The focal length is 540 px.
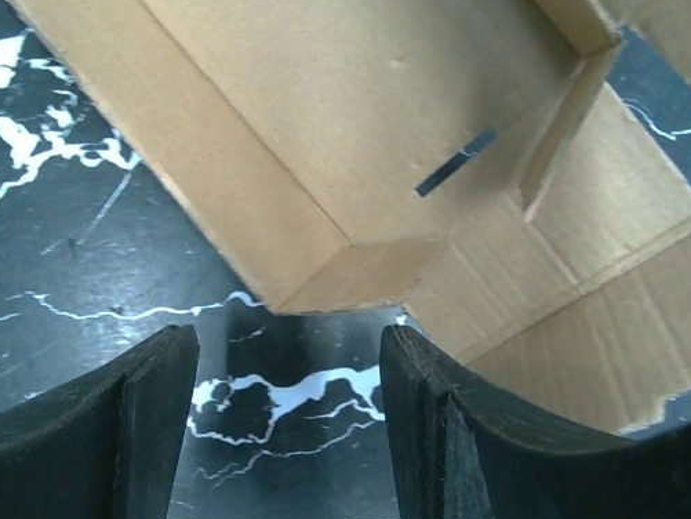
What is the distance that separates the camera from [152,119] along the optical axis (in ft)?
0.516

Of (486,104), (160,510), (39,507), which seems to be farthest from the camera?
(486,104)

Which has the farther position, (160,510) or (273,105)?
(273,105)

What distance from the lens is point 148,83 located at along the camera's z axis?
0.537ft

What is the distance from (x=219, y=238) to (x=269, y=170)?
1.45 inches

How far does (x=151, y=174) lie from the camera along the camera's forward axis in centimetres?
18.8

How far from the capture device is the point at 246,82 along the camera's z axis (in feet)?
0.597

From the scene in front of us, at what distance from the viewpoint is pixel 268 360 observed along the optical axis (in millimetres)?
187

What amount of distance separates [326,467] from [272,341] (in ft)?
0.156

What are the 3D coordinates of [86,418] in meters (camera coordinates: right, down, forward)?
(-0.038, 0.024, 0.077)

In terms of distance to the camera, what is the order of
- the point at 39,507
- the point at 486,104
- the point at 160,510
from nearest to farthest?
the point at 39,507 < the point at 160,510 < the point at 486,104

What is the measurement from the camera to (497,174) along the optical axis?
171 millimetres

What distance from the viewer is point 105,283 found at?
0.183m

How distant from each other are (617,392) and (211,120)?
13.8 cm

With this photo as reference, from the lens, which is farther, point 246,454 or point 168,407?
point 246,454

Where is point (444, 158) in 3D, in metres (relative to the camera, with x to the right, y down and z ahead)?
(0.031, -0.032, 0.173)

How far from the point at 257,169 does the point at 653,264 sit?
0.392 feet

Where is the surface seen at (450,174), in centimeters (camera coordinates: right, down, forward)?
(3.3, -2.7, 17.4)

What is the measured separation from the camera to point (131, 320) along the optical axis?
7.21 inches

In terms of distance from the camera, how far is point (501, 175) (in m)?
0.171

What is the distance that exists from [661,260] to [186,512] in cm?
16.8

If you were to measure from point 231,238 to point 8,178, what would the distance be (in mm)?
91
